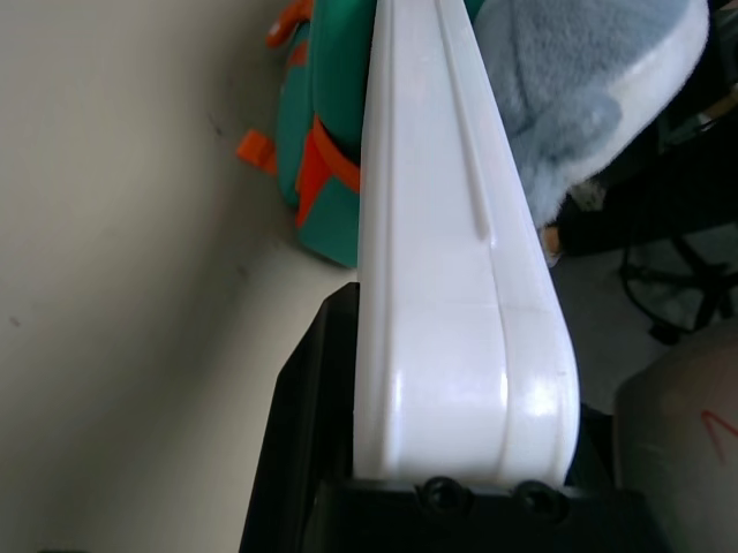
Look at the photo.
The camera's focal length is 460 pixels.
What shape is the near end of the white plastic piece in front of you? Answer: Smooth and rounded
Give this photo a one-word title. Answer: Gripper
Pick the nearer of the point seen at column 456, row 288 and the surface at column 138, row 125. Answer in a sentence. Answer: Out of the point seen at column 456, row 288 and the surface at column 138, row 125, closest to the camera is the point seen at column 456, row 288.
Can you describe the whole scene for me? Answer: A long, glossy white plastic piece runs down the middle of my view, next to black parts with screws at the bottom. Behind it are a green and orange object and a fluffy grey and white plush item, with a pale surface on the left. On the right it's darker, with what looks like the base of a wheeled chair on the floor.
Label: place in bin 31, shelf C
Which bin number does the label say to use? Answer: Bin 31
